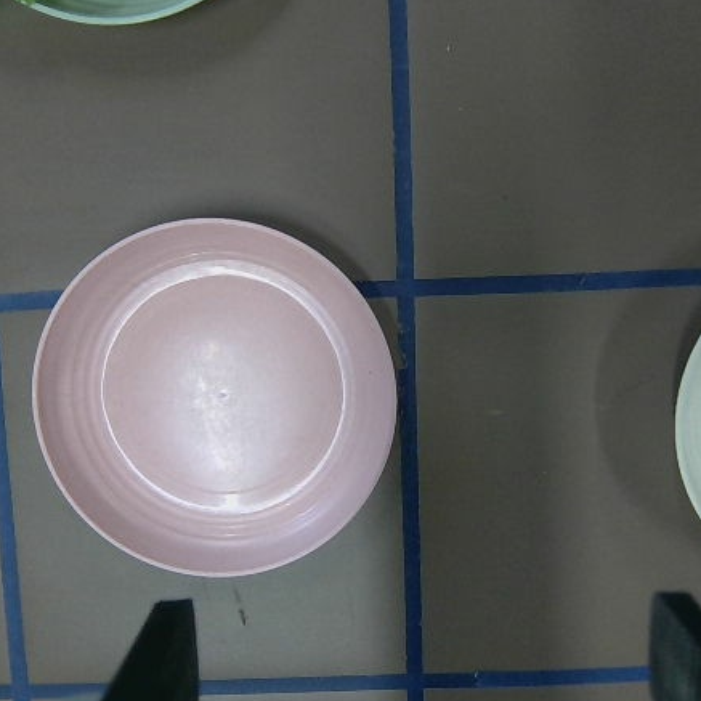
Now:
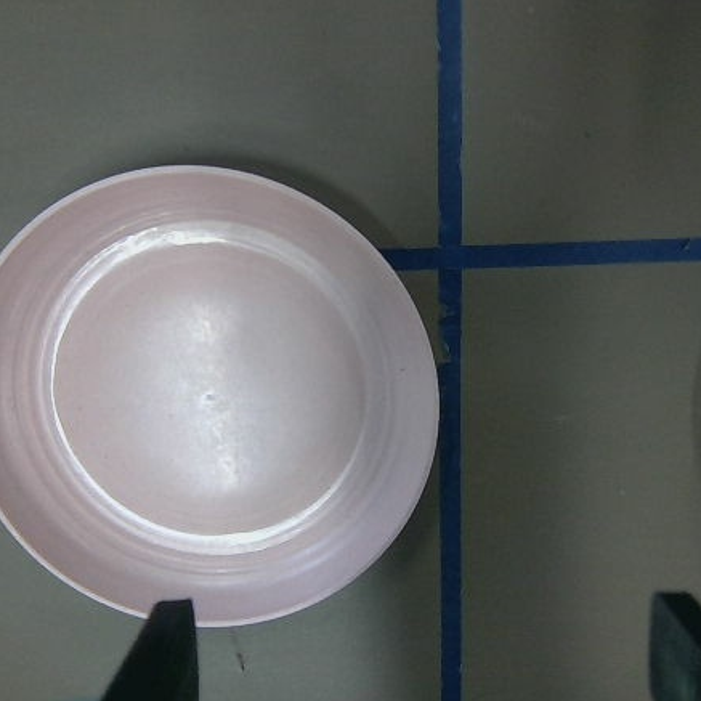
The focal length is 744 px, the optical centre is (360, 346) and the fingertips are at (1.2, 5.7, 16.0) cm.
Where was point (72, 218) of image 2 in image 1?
[123, 258]
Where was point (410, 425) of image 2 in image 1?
[376, 416]
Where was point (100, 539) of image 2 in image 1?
[134, 509]
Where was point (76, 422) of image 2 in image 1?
[119, 415]
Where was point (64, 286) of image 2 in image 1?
[114, 309]
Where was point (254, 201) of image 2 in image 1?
[258, 244]
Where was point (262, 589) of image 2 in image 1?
[260, 547]
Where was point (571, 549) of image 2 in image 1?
[507, 520]
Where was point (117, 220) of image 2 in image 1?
[156, 259]
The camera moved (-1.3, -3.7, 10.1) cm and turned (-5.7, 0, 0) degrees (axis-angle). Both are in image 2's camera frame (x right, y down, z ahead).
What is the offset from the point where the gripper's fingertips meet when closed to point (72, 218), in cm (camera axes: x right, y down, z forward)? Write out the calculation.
In image 1: (123, 258)
Lens distortion: small
With the camera's turn undone = (123, 258) rotated by (5.7, 0, 0) degrees = (119, 182)
Parallax in x = 119 - 72 = 47 px
Pixels from centre = 119 - 360 = -241 px
Depth = (focal length * move right - pixels from centre * move ahead) / parallax = (744 * (-1.3) - (-241) * 10.1) / 47 = (-967.2 - (-2434.1)) / 47 = 1466.9 / 47 = 31.2 cm
Right of the camera = (x - centre x) * depth / focal length = (72 - 360) * 31.2 / 744 = -12.1 cm
Down from the camera = (y - centre y) * depth / focal length = (218 - 346) * 31.2 / 744 = -5.4 cm
From the fingertips = (right, down, depth) - fingertips = (-12.1, -5.4, 31.2) - (1.2, 5.7, 16.0) = (-13.3, -11.1, 15.2) cm
Between the fingers? no
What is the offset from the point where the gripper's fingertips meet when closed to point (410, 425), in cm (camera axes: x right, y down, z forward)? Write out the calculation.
In image 1: (376, 416)
Lens distortion: small
With the camera's turn undone = (376, 416) rotated by (5.7, 0, 0) degrees = (376, 342)
Parallax in y = 342 - 425 = -83 px
Pixels from centre = 342 - 346 = -4 px
Depth = (focal length * move down - pixels from centre * move ahead) / parallax = (744 * (-3.7) - (-4) * 10.1) / (-83) = (-2752.8 - (-40.4)) / (-83) = -2712.4 / (-83) = 32.7 cm
Right of the camera = (x - centre x) * depth / focal length = (410 - 360) * 32.7 / 744 = 2.2 cm
Down from the camera = (y - centre y) * depth / focal length = (425 - 346) * 32.7 / 744 = 3.5 cm
From the fingertips = (right, down, depth) - fingertips = (2.2, 3.5, 32.7) - (1.2, 5.7, 16.0) = (1.0, -2.2, 16.7) cm
Between the fingers? no
